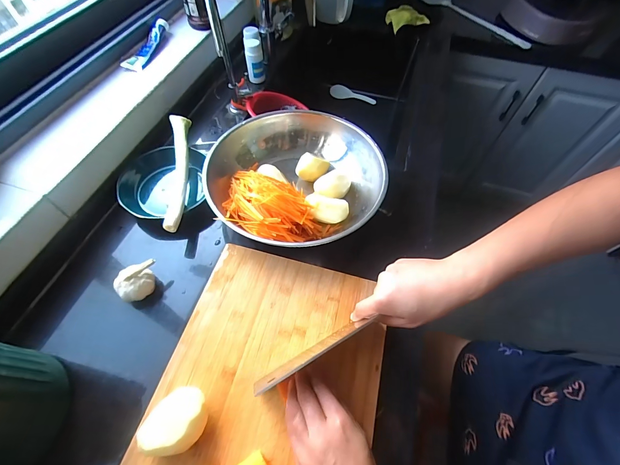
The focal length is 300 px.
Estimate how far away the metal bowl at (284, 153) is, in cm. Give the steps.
Opposite edges: (202, 177), (388, 177)
Physical size ≈ 33.9 cm
Apparent size = 388 - 202 = 186 px
Depth = focal length × physical size / apparent size = 300 × 33.9 / 186 = 54.7 cm
